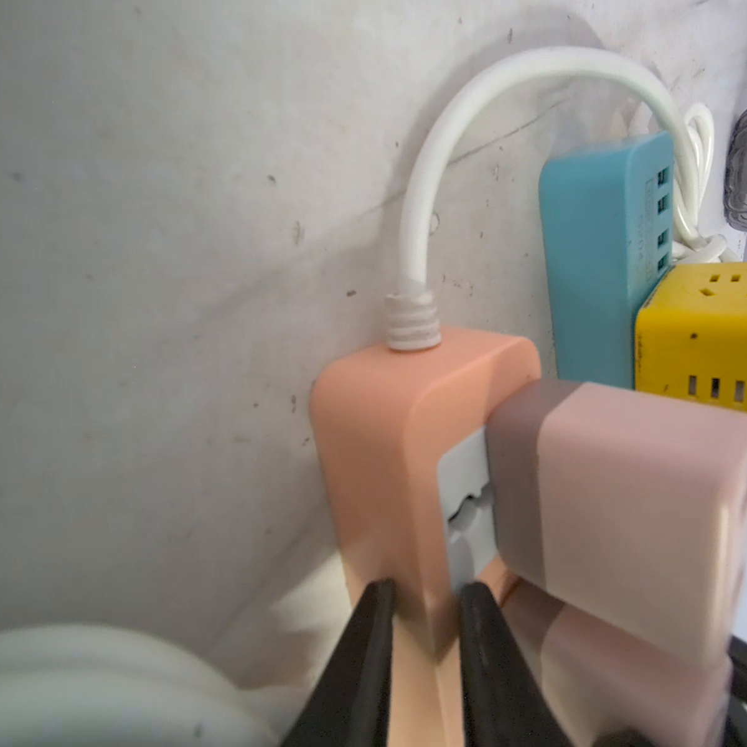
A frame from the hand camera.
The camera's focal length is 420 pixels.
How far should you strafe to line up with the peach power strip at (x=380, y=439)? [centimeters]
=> 1.0 to the left
